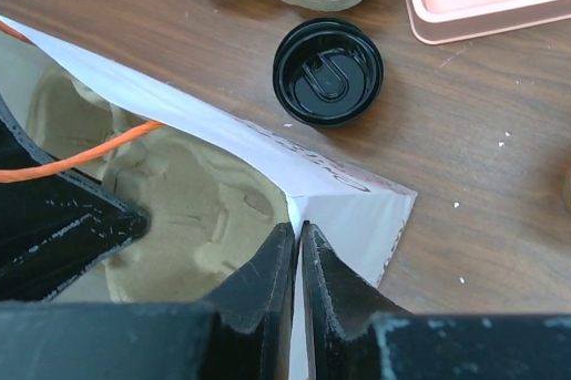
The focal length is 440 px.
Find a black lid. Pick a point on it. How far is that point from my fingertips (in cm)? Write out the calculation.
Where the fingertips would meet: pixel (296, 232), depth ≈ 14.9 cm
Black lid: pixel (327, 72), depth ≈ 37.1 cm
Forward = object depth − fingertip depth = 37.1 − 14.9 = 22.2 cm
Right of the fingertips ≈ 2.5 cm
Down from the fingertips ≈ -10.9 cm
Straight-line distance = √(forward² + right² + down²) = √(22.2² + 2.5² + (-10.9)²) = 24.9 cm
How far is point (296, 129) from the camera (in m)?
0.429
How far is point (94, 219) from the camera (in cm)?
17.9
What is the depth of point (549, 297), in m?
0.354
